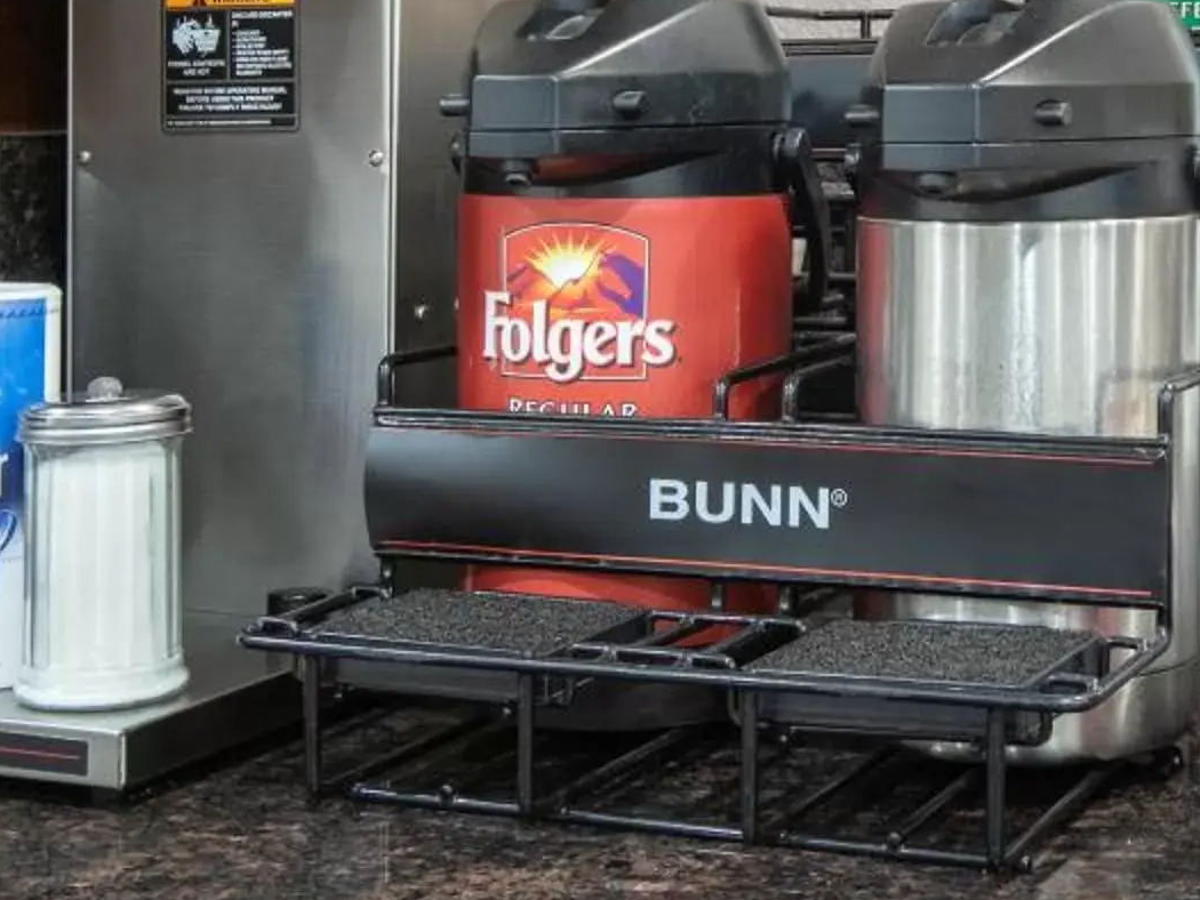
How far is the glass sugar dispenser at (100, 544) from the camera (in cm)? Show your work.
Edge pixels: (103, 378), (98, 710)
Physical size ≈ 16.3 cm
Size in pixels = sqrt((103 - 98)^2 + (710 - 378)^2) = 332 px
Focal length ≈ 2490 px
Depth = focal length * physical size / size in pixels = 2490 * 16.3 / 332 = 122.2 cm
